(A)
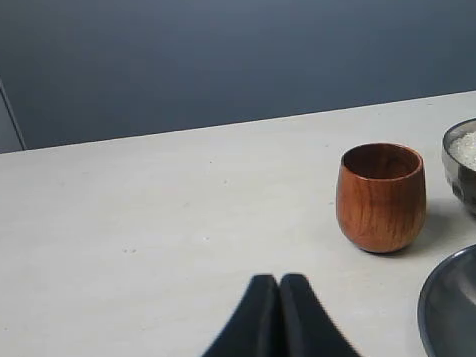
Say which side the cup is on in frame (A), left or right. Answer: right
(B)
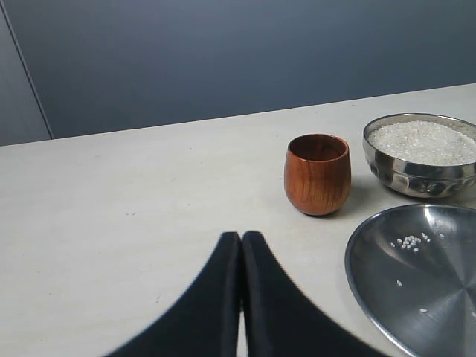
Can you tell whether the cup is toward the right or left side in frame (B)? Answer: right
